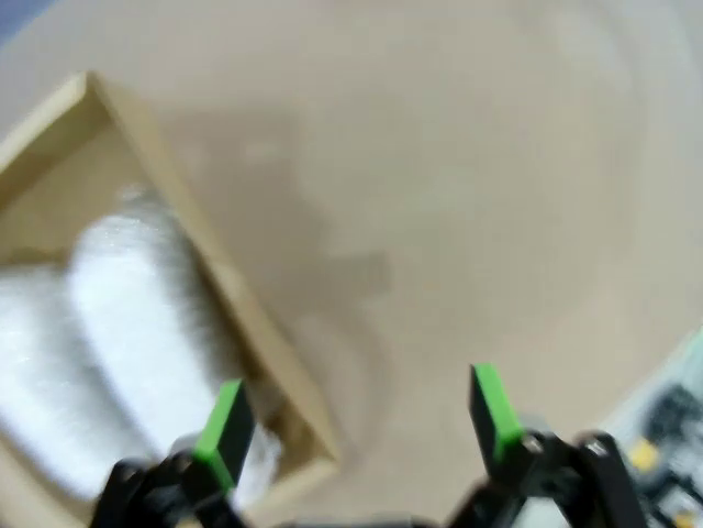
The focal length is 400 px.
Q: Who is nearer to the camera, pixel (603, 454) or pixel (443, 353)?
A: Pixel (603, 454).
Q: what is distance of pixel (636, 228) to the camera
A: 32.2 cm.
Q: Tell which is farther away: pixel (31, 202) or pixel (132, 391).
A: Pixel (31, 202).
Q: How far off is pixel (235, 296) from whoever took this picture?
A: 19.1 cm.
